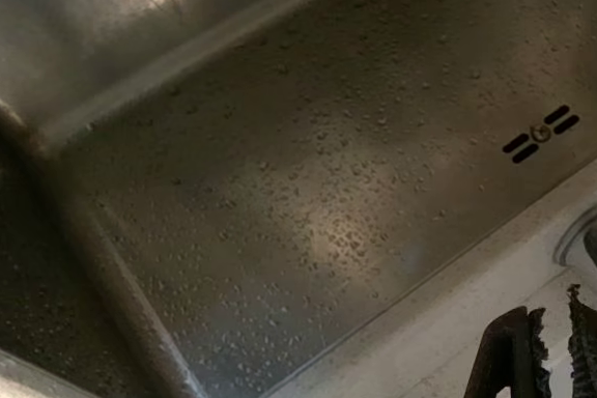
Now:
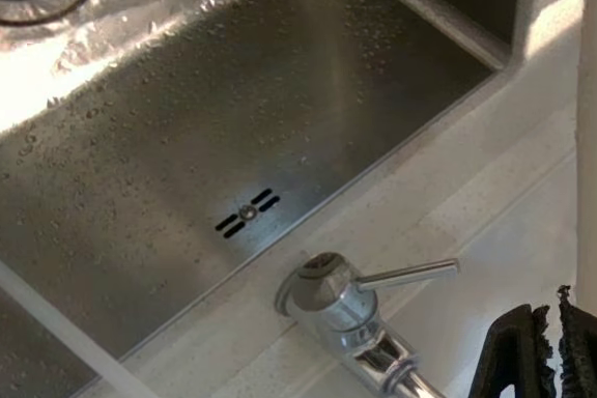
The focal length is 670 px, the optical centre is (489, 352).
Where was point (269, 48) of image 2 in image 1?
out of view
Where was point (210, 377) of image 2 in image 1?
[470, 331]
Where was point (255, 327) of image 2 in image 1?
[529, 275]
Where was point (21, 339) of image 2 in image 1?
[281, 266]
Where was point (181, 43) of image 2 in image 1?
out of view
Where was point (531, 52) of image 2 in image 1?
out of view
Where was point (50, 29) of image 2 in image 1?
out of view
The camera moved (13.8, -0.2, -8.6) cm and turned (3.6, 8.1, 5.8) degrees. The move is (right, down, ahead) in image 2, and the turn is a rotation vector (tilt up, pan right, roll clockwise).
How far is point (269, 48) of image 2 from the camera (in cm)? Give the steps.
Same point in image 1: out of view, so can't triangulate
Estimated depth ≈ 53.8 cm
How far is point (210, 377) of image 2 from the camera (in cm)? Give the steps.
Same point in image 1: (470, 331)
Lens distortion: small
Corrected for the turn = (470, 331) rotated by (-3.6, -8.1, -5.8) degrees = (374, 380)
Parallax in x = 374 - 210 = 164 px
Pixels from centre = 374 - 489 = -115 px
Depth = (focal length × move right - pixels from centre × move ahead) / parallax = (670 × 13.8 - (-115) × (-8.6)) / 164 = (9246 - 989) / 164 = 8257 / 164 = 50.3 cm
